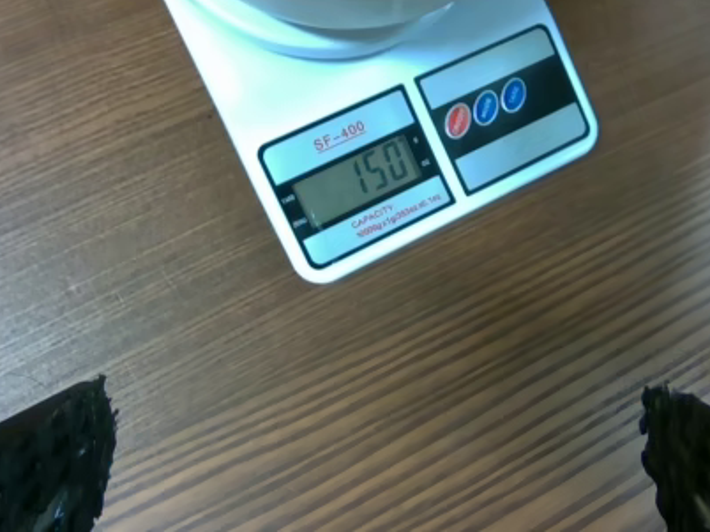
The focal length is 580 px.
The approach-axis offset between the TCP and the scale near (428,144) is 164 millimetres.
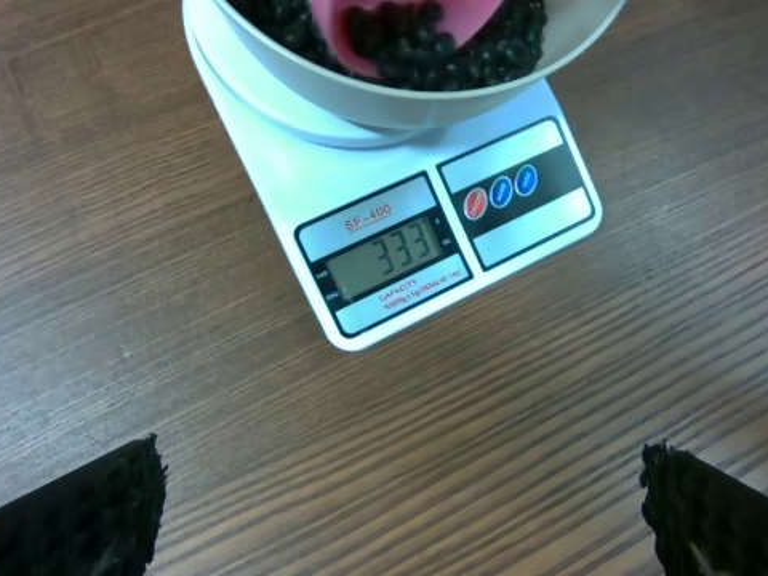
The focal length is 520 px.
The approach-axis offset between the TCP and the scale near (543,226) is 173 millimetres.
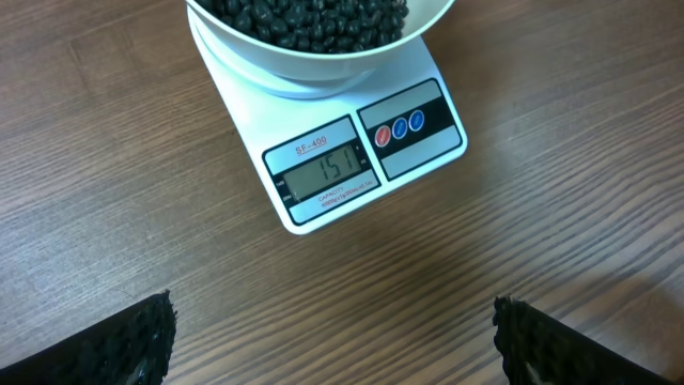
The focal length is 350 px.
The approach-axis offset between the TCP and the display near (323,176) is 149 millimetres.
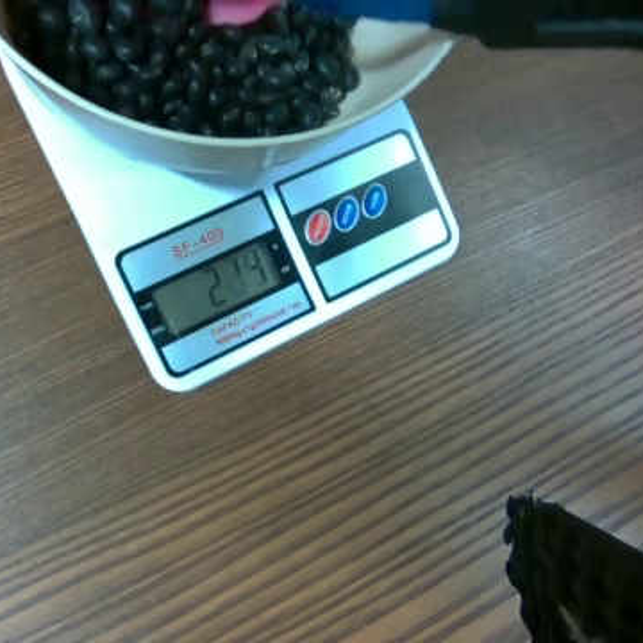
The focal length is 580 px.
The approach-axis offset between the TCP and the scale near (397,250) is 174 millimetres.
